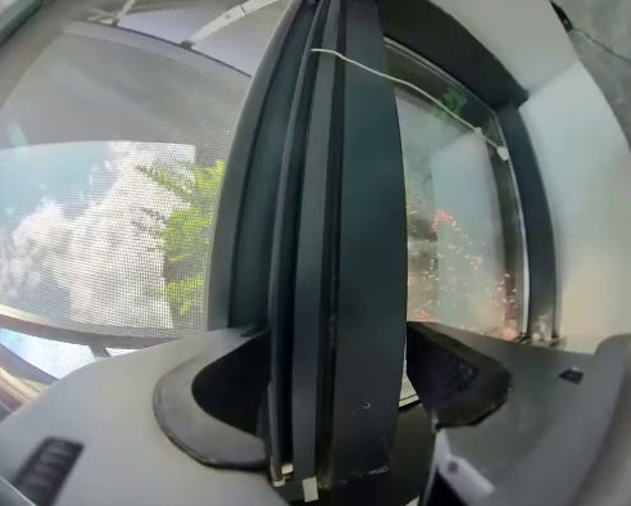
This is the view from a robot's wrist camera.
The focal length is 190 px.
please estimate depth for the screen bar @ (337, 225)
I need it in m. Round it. 0.13 m.
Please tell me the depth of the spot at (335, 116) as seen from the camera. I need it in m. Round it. 0.13 m.
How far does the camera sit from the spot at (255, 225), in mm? 98 mm.
